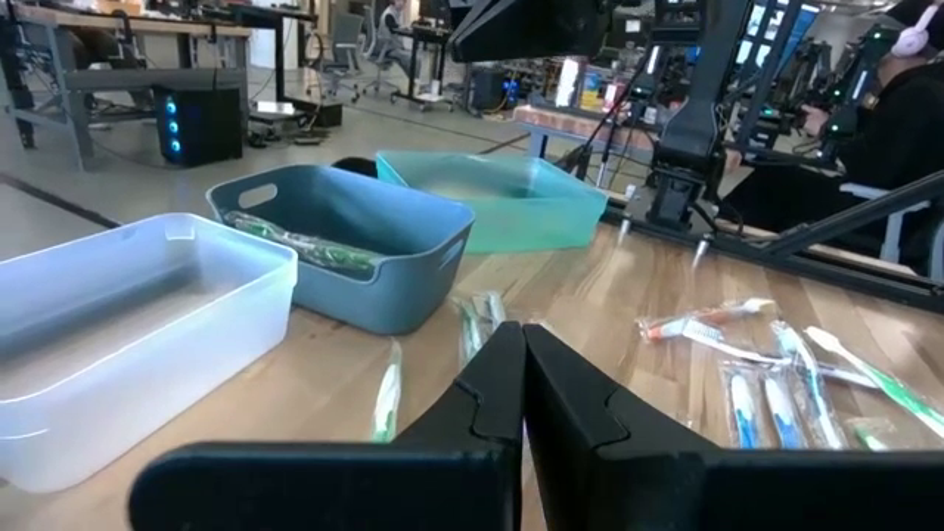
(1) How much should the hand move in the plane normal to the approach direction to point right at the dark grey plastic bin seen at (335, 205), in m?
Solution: left: 0.158 meters, down: 0.053 meters
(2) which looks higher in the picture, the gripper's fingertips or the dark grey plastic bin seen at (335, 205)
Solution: the dark grey plastic bin seen at (335, 205)
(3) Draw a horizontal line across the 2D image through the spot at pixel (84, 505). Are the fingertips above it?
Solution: yes
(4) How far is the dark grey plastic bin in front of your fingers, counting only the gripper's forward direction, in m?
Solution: around 0.397 meters
